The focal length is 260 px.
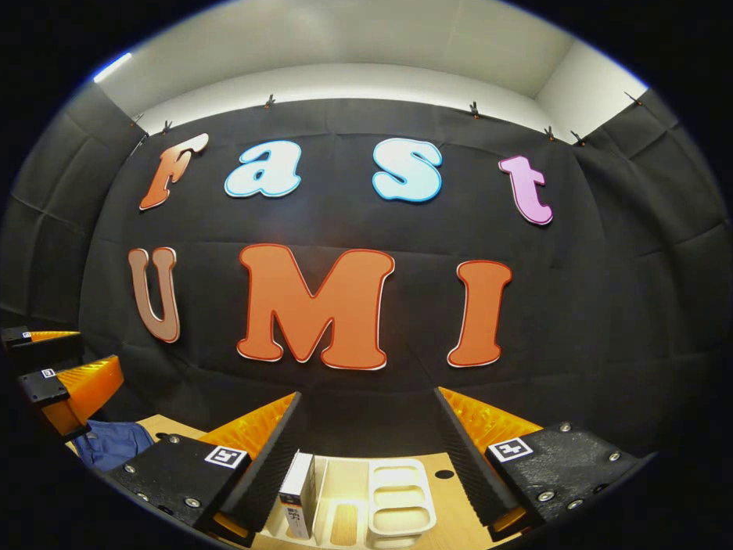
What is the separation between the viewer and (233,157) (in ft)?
2.066

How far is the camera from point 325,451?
563 mm

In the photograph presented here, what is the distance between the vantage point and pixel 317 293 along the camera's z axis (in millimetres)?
582

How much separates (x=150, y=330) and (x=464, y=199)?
1084 millimetres

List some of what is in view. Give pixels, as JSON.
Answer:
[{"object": "blue fabric schoolbag", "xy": [113, 444]}, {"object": "white plastic bookshelf", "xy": [398, 499]}]

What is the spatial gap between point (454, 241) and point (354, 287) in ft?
0.964

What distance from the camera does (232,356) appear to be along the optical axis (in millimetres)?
567

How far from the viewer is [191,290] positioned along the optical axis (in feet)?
1.863

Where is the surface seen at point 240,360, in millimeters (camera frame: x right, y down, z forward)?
(-336, 257, 568)

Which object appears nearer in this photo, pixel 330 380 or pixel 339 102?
pixel 330 380

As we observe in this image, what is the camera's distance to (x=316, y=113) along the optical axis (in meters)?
0.691

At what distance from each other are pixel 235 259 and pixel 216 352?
298 mm

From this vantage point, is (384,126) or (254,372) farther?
(384,126)

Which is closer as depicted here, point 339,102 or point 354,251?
point 354,251

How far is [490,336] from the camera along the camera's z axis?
594 mm

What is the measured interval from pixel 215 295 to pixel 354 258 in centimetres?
39.0

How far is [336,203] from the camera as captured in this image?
2.036 feet

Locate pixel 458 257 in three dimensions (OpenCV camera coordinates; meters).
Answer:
(0.239, -0.052, 0.613)
